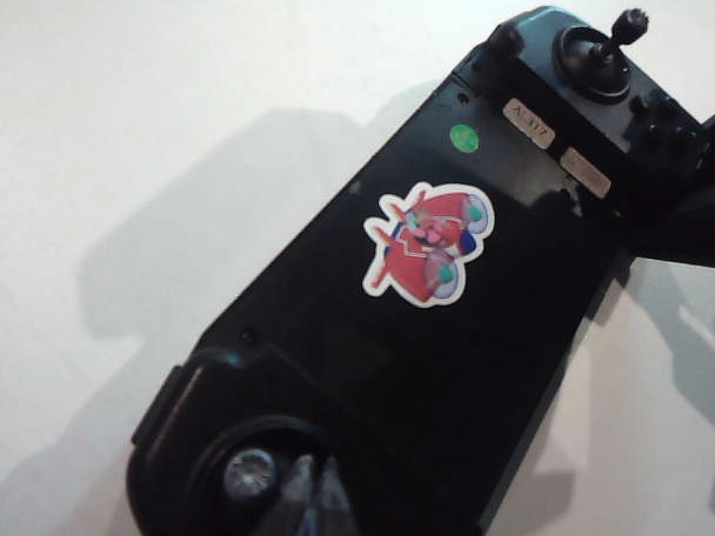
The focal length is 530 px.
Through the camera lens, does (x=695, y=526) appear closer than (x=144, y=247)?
No

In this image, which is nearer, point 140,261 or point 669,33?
point 140,261

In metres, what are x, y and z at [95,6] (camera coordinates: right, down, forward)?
(-0.079, -0.079, 0.164)

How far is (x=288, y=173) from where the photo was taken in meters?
0.172

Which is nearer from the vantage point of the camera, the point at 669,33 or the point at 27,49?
the point at 27,49

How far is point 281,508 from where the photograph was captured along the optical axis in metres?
0.083

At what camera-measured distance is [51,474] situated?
12.7 centimetres

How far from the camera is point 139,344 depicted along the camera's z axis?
0.142 metres

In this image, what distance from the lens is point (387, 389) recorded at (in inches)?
5.00

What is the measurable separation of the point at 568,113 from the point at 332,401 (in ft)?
0.395

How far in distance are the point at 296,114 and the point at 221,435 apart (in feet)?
0.370

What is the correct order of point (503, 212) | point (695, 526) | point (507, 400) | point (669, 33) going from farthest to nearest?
1. point (669, 33)
2. point (695, 526)
3. point (503, 212)
4. point (507, 400)

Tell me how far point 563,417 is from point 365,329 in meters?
0.091

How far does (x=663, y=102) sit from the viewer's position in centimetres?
18.0

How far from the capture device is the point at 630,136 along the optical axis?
17.2cm

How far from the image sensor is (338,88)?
0.189m

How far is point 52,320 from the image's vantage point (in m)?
0.137

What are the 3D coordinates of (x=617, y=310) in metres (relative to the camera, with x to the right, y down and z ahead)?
(0.100, 0.017, 0.205)

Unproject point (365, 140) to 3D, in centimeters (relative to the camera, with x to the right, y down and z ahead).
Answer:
(0.3, -4.5, 18.7)

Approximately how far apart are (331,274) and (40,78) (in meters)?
0.101

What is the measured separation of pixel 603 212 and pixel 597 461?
0.084m

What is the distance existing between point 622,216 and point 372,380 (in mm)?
106

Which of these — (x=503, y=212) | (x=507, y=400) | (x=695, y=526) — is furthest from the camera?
(x=695, y=526)
